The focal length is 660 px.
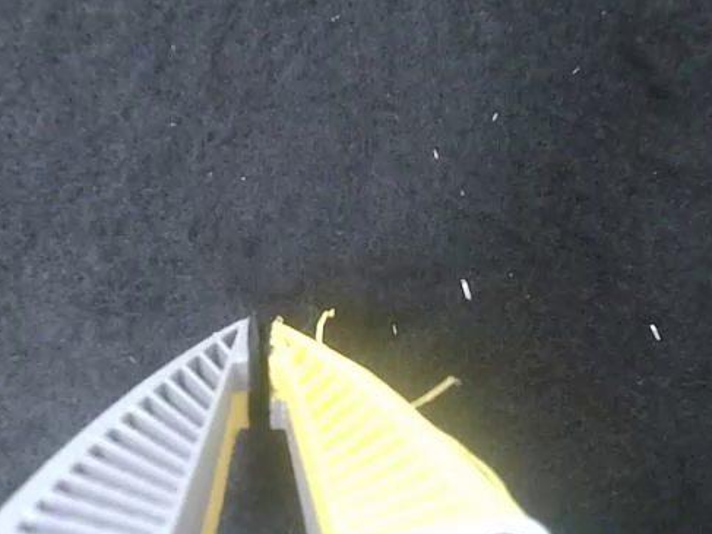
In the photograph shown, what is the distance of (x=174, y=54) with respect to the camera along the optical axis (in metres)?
0.14

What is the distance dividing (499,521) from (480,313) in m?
0.06

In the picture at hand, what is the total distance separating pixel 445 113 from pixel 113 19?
7.3 centimetres

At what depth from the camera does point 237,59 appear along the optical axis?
140 mm

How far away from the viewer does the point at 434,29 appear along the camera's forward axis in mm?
143

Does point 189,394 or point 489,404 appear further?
point 489,404

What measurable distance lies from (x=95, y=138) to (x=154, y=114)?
0.043 feet

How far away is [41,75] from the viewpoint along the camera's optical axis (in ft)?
0.45

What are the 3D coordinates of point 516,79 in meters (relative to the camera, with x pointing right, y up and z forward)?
(0.034, 0.040, 0.143)

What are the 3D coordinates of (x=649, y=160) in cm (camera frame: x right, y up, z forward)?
(6.2, 2.3, 14.4)

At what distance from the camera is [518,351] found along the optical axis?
5.51 inches

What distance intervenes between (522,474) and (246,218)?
77 millimetres

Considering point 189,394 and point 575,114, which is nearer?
point 189,394

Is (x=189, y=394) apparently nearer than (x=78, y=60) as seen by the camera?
Yes

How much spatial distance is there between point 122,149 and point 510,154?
82 millimetres

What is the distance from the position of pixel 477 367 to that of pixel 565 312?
2.2cm

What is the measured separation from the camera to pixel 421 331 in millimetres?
139

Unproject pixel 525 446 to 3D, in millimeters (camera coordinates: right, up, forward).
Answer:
(34, -36, 139)

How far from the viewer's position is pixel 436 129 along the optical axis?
141mm

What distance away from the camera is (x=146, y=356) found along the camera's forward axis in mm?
135

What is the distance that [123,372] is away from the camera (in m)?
0.14
